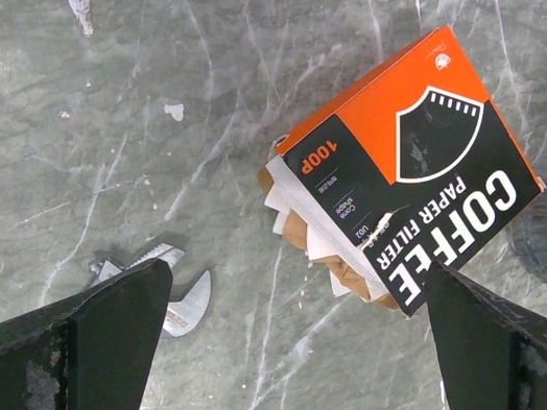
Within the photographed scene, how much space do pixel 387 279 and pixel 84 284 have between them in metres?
0.187

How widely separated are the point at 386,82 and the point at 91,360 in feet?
0.733

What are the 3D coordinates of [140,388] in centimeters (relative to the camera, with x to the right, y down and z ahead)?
(-3.7, 5.1, 12.8)

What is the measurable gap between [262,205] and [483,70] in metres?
0.204

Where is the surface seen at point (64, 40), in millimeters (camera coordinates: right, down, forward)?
(-124, -98, 280)

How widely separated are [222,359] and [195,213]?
0.332 ft

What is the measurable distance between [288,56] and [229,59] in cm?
4.0

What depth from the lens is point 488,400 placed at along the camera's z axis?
0.298 feet

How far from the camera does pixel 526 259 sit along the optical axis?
346mm

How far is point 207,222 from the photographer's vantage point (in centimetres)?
30.2

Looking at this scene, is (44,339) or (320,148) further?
(320,148)

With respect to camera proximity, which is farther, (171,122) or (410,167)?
(171,122)

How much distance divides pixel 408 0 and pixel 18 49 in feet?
0.849

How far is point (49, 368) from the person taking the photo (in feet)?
0.280

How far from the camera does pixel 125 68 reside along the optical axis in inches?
11.33

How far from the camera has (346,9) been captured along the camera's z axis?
31.6cm

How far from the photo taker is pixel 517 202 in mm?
291

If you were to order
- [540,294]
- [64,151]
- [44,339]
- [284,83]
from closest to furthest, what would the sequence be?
[44,339]
[64,151]
[284,83]
[540,294]

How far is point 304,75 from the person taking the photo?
1.021 feet

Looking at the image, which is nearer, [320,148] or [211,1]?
[320,148]

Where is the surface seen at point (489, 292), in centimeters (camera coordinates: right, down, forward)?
(5.3, 2.1, 10.5)

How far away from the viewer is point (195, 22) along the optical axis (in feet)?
0.968

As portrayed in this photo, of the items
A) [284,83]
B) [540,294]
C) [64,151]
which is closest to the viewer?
[64,151]
